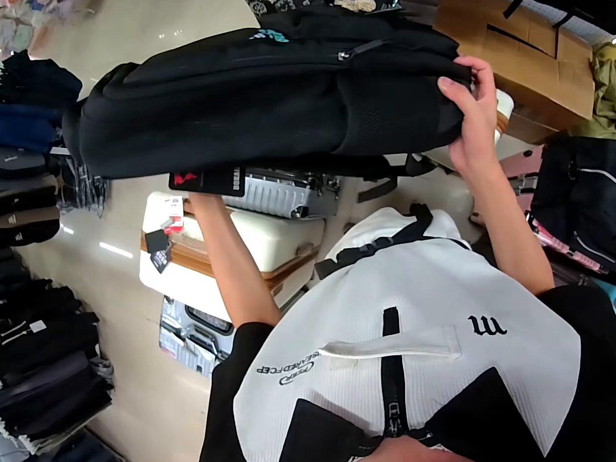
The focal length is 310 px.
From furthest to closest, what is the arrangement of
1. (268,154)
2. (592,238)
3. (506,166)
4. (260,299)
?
(506,166)
(592,238)
(260,299)
(268,154)

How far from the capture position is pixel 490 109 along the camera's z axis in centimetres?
27.4

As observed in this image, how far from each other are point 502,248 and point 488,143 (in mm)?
139

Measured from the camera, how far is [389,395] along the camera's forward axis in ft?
0.61

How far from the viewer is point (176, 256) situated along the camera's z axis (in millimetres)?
886

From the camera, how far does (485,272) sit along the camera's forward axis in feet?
1.04

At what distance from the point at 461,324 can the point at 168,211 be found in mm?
869

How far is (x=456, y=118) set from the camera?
0.28 metres

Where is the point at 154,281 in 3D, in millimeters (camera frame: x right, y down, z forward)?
(-527, 163, 938)

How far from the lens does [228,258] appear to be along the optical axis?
0.41 meters

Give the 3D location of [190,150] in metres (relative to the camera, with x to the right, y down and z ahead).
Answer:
(-0.112, -0.076, 0.267)

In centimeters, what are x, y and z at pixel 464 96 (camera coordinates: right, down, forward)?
(15.7, -14.2, 26.3)

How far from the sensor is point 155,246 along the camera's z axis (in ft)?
2.97

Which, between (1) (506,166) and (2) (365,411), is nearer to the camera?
(2) (365,411)

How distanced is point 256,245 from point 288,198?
18.8cm

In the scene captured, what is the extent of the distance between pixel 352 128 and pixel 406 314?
0.588 feet

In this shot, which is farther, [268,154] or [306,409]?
[268,154]

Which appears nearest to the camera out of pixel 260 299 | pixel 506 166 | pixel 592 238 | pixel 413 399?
pixel 413 399

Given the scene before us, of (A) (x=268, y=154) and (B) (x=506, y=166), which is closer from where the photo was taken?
(A) (x=268, y=154)

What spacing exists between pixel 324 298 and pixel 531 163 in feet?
2.82

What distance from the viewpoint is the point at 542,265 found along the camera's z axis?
1.030ft

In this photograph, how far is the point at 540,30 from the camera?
722 mm

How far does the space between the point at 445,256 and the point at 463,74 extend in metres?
0.23
